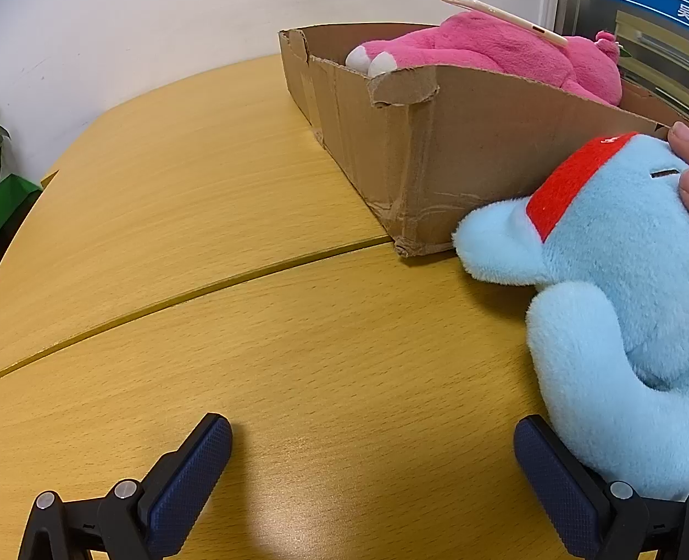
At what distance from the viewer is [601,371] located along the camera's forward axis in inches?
2.68

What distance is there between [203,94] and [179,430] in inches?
19.17

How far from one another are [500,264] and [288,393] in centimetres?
9.1

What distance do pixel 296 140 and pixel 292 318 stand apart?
0.172 meters

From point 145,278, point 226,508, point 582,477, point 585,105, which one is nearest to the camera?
point 582,477

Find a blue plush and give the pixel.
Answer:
[637,314]

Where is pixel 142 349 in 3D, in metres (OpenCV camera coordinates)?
(-0.091, 0.028, 0.129)

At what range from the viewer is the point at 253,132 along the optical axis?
10.76 inches

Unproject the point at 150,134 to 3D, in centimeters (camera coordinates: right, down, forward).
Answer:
(-23.0, -17.5, 32.5)

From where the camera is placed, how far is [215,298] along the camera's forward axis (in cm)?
14.6

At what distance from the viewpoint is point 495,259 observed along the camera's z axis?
11.9 cm

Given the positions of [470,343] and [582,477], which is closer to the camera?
[582,477]

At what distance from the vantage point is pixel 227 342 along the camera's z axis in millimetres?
130

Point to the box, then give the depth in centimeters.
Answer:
(467, 160), 12.2 centimeters

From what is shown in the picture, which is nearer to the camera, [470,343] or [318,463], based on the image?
[318,463]

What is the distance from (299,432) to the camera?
0.343ft

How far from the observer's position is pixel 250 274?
155 millimetres

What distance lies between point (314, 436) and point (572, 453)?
0.081 metres

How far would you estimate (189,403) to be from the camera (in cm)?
11.3
